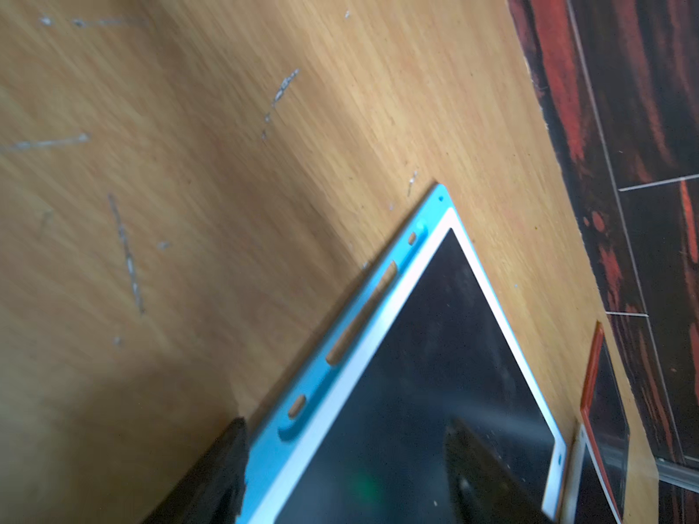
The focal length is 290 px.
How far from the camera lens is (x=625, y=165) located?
14.30 inches

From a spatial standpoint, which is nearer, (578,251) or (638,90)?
(638,90)

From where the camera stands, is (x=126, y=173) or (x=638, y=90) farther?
(x=638, y=90)

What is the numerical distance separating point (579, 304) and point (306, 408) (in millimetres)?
435

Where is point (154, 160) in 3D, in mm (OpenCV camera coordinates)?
(-64, -31, 94)

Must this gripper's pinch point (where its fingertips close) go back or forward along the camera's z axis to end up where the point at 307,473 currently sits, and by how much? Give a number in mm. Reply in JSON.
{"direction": "forward", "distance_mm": 19}

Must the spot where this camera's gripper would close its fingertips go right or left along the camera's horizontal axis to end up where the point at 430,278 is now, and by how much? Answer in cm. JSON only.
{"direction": "right", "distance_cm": 5.1}

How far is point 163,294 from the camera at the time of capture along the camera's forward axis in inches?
3.61

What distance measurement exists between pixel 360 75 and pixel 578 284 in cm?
41.2

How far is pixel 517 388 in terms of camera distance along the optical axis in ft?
0.81

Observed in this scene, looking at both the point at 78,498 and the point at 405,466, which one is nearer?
the point at 78,498

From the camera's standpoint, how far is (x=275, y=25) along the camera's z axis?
13.0 cm

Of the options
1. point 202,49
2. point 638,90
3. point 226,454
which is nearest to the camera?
point 226,454

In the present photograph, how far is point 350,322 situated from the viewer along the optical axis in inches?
5.44

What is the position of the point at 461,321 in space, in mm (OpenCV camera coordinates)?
(75, 38, 199)

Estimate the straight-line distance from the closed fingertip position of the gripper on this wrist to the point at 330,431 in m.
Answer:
0.03

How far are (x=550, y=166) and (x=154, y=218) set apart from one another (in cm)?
43.0

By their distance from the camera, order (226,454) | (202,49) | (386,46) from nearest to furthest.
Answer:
(226,454)
(202,49)
(386,46)

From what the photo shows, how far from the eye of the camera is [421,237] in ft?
0.59

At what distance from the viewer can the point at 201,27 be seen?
0.11m

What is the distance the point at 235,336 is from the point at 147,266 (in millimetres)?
36

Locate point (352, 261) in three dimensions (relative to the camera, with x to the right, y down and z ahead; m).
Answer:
(0.002, 0.000, 0.145)

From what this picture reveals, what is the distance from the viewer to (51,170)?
0.08 meters

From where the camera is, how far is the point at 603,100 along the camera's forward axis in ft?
1.10

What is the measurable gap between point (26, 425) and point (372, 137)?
16.7cm

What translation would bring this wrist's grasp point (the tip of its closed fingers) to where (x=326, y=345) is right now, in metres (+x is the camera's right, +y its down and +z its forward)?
(-0.007, -0.017, 0.034)

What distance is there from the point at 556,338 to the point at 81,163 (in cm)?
40.1
